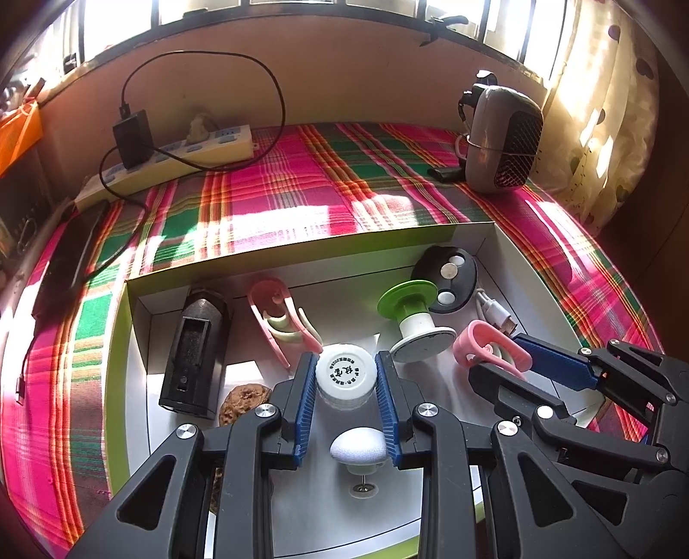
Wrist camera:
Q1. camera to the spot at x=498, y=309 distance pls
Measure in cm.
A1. 14.2 centimeters

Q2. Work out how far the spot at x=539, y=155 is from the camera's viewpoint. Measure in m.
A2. 0.492 meters

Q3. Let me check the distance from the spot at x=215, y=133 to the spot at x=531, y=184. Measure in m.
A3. 0.485 meters

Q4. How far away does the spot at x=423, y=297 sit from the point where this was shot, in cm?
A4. 13.2 centimeters

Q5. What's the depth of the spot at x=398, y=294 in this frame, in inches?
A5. 5.1 inches

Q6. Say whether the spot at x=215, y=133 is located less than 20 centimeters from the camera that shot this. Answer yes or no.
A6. No

